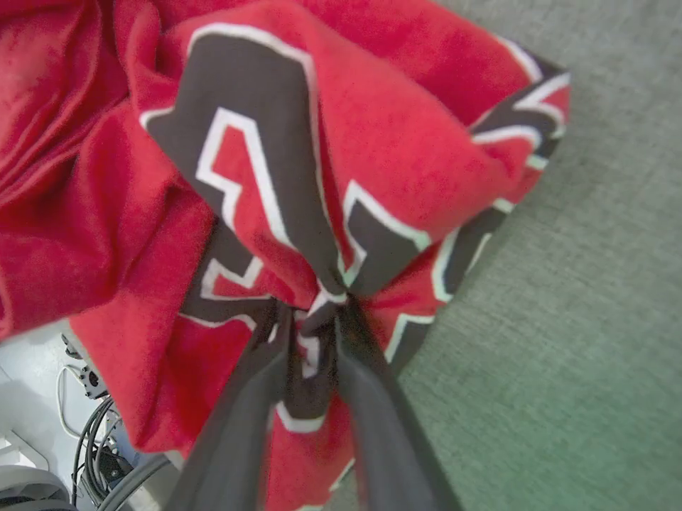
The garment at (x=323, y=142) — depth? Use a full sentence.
The estimated depth of the garment at (x=323, y=142) from the camera is 7.0 cm.

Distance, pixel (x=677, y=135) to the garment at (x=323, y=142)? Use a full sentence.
Going straight from pixel (x=677, y=135) to the garment at (x=323, y=142) covers 7.1 cm.

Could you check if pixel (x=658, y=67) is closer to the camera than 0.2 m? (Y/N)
Y.

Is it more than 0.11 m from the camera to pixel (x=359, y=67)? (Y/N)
N.

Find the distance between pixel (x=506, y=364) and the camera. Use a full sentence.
The distance between the lens and pixel (x=506, y=364) is 8.8 cm.

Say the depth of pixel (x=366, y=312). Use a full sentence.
From where the picture was taken, pixel (x=366, y=312) is about 8.7 cm away.

